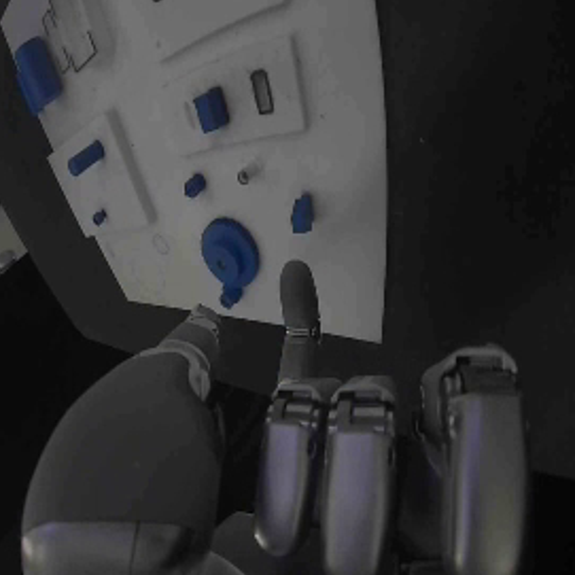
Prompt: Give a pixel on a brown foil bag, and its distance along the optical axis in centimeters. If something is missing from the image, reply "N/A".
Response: N/A

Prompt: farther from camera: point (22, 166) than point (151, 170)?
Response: yes

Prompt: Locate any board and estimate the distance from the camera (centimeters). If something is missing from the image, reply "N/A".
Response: (327, 56), 16.1 centimeters

